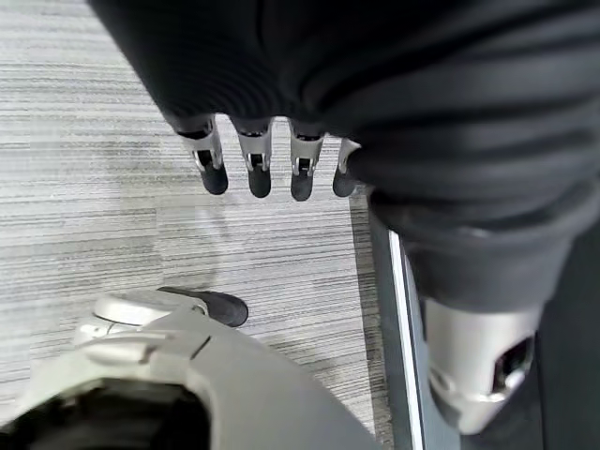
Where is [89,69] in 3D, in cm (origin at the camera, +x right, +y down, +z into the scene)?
(-39.4, -31.2, 53.3)

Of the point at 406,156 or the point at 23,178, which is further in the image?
the point at 23,178

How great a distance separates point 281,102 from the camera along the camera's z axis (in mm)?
91

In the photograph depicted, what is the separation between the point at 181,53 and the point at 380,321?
2.190 ft

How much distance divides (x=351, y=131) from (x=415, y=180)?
20 mm

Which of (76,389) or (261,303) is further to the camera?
(261,303)

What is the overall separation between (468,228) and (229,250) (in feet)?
1.814

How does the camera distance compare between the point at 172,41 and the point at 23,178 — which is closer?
the point at 172,41

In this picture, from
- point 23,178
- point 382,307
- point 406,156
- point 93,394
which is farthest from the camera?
point 382,307

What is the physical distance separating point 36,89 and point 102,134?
129 mm

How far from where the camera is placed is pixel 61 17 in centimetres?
52.2

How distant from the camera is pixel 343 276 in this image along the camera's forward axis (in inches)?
25.32

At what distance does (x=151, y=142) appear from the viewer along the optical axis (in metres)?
0.554

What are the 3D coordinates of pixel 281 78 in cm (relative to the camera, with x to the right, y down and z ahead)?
(-0.7, -4.3, 7.7)

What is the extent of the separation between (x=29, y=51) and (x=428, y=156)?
752mm

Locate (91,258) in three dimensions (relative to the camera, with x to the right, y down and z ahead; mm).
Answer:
(-385, 30, 527)

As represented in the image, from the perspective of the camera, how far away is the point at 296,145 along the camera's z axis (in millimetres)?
178

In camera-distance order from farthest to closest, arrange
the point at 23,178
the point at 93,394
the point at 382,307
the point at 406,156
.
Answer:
the point at 382,307
the point at 23,178
the point at 93,394
the point at 406,156

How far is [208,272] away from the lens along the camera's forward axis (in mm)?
573

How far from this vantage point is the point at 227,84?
0.085m

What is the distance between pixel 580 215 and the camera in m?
0.061

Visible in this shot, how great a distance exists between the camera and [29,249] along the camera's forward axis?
504 mm

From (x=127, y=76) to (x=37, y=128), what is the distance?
18.0 cm
